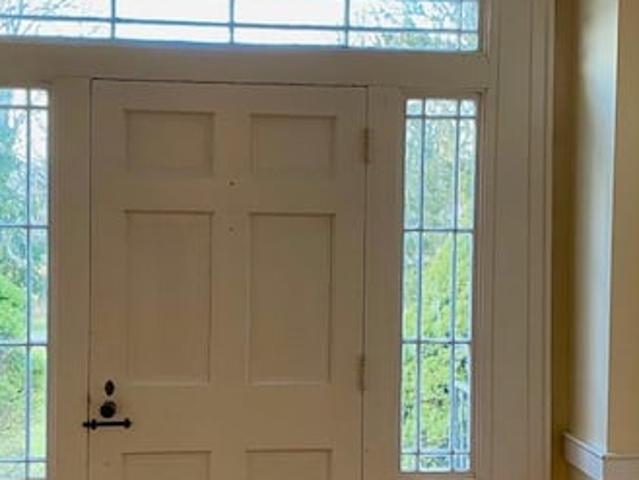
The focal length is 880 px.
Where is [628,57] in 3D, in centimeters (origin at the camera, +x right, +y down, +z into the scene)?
(90, -53, 262)

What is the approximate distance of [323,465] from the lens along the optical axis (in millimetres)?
2797

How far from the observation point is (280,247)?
2.79m

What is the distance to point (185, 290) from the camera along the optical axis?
2.75 m

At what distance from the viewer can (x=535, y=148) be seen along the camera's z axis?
2.87m

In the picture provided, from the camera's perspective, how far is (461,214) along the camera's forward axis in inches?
113

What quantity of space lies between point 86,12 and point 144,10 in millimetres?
178

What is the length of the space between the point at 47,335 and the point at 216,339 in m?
0.52

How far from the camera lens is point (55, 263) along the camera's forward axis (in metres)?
2.68

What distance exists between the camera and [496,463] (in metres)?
2.85

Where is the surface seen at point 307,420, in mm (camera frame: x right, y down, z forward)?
(-38, 579, 2786)

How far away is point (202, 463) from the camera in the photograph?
2747 mm

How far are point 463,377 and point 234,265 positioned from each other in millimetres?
832

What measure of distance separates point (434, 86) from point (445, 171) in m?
0.27

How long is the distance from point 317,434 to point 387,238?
666 mm

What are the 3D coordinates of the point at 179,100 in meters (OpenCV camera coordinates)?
(-0.43, -0.43, 2.73)

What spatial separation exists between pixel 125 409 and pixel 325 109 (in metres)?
1.13

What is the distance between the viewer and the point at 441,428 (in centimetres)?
286
